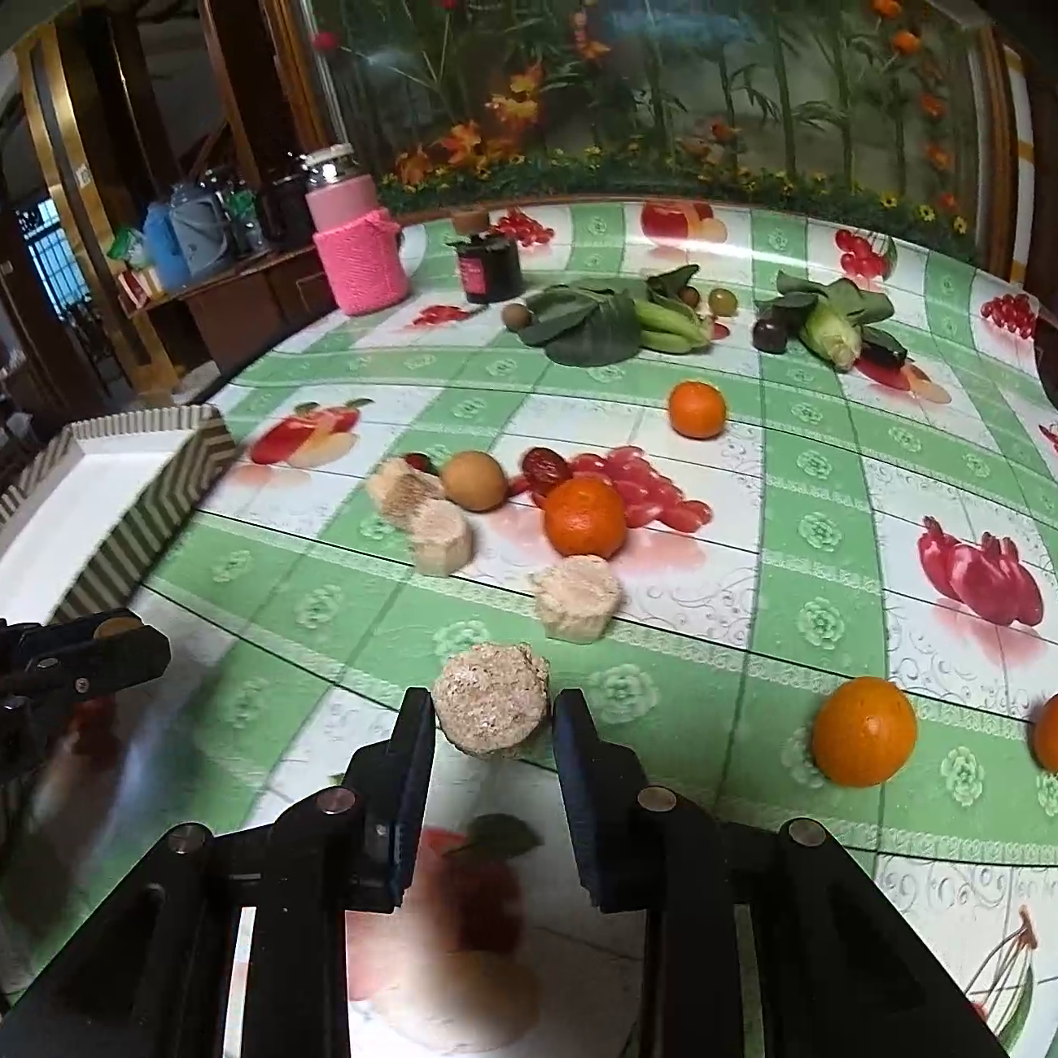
the egg-like brown fruit depth (from camera): 20.9 cm
dist the red date at (x=546, y=469) to the dark jar at (x=489, y=265): 28.2 cm
the beige cake chunk real width: 2.6 cm
depth of the beige cake chunk: 10.8 cm
the pink-sleeved jar at (x=359, y=245) camera range: 39.3 cm
required jaw opening for the egg-like brown fruit: 2.7 cm
the dark jar at (x=489, y=265) distance to camera: 37.9 cm
